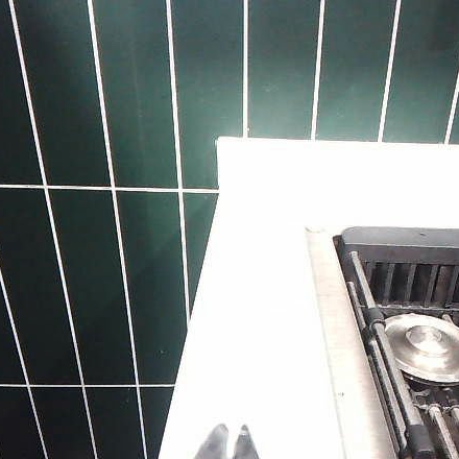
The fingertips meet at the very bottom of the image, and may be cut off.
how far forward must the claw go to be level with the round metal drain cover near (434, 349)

22.9 cm

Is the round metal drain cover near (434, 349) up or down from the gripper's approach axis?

down

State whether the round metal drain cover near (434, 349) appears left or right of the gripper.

right

